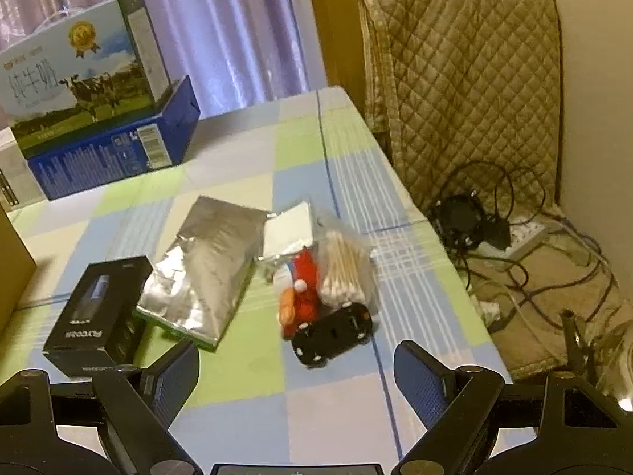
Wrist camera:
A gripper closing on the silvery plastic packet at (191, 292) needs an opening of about 82 mm.
